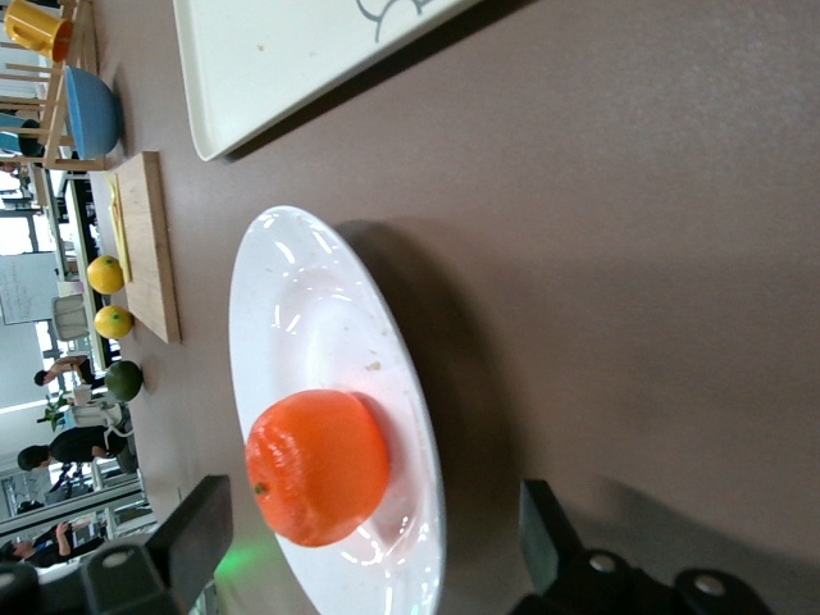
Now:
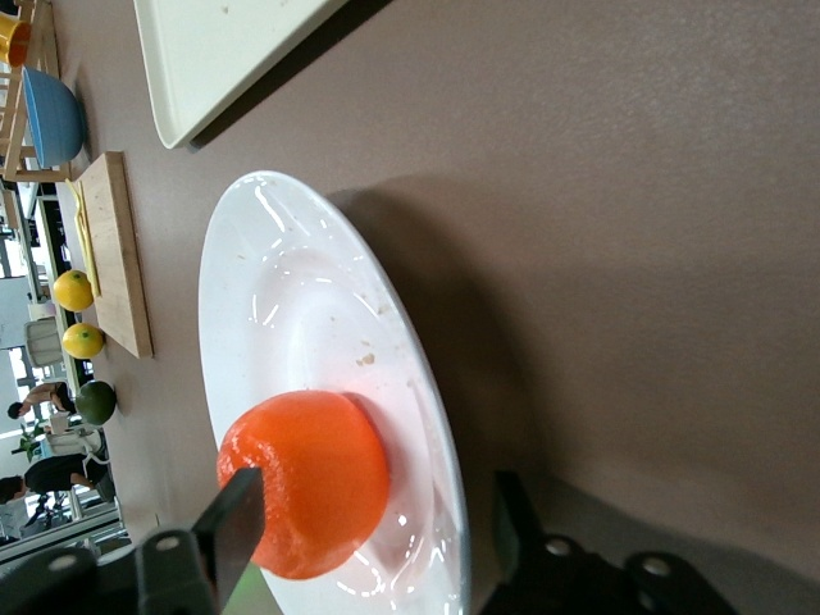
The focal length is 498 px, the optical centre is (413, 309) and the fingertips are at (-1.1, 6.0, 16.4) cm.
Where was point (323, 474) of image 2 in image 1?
[334, 461]
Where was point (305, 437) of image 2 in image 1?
[320, 430]
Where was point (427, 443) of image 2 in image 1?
[418, 441]
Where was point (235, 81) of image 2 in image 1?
[269, 115]
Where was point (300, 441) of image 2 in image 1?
[316, 433]
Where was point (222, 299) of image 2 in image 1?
[250, 304]
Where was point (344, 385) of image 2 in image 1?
[354, 385]
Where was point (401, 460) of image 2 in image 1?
[399, 452]
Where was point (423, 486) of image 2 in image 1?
[415, 476]
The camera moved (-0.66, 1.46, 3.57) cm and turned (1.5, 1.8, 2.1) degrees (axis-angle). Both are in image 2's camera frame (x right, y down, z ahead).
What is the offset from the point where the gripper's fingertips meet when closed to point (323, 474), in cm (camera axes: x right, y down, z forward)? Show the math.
Same point in image 1: (334, 461)
Lens distortion: small
Without the rotation = (334, 461) rotated by (-1.5, -1.8, -2.1) degrees = (323, 479)
Parallax in y = 479 − 474 = 5 px, too small to triangulate
Depth ≈ 18.9 cm
Right of the camera = (x − centre x) × depth / focal length = (323 − 413) × 18.9 / 498 = -3.4 cm
Down from the camera = (y − centre y) × depth / focal length = (474 − 309) × 18.9 / 498 = 6.3 cm
From the fingertips = (right, down, depth) − fingertips = (-3.4, 6.3, 18.9) − (-1.1, 6.0, 16.4) = (-2.3, 0.3, 2.5) cm
Between the fingers? no
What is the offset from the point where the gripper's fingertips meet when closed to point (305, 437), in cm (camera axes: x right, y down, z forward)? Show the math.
Same point in image 1: (320, 430)
Lens distortion: small, but the shift is too small to rely on once the turn is undone
Depth ≈ 19.4 cm
Right of the camera = (x − centre x) × depth / focal length = (305 − 413) × 19.4 / 498 = -4.2 cm
Down from the camera = (y − centre y) × depth / focal length = (437 − 309) × 19.4 / 498 = 5.0 cm
From the fingertips = (right, down, depth) − fingertips = (-4.2, 5.0, 19.4) − (-1.1, 6.0, 16.4) = (-3.1, -1.0, 3.0) cm
Between the fingers? no
